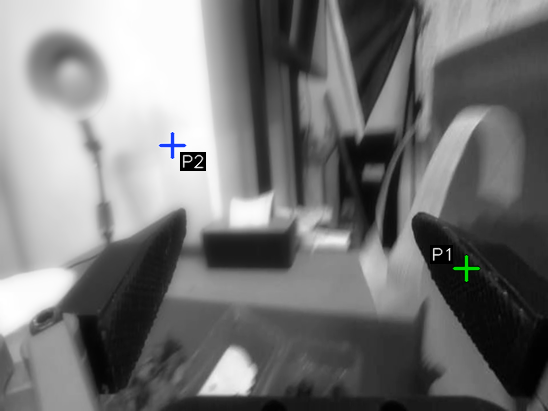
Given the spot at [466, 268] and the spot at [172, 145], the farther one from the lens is the spot at [172, 145].
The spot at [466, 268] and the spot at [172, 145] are 31.8 inches apart.
